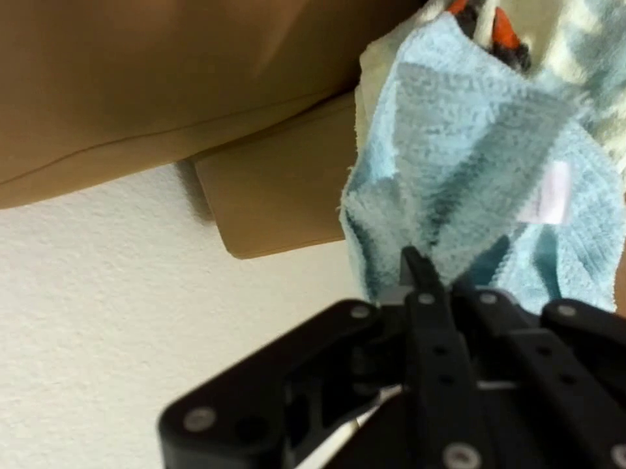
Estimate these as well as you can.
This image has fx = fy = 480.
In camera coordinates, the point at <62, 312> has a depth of 0.337 metres.
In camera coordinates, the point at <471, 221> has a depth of 0.151 metres.
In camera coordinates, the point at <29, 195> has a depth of 0.265 metres.
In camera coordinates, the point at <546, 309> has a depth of 0.121 metres.
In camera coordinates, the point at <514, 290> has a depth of 0.167 metres.
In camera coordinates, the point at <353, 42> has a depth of 0.347 metres.
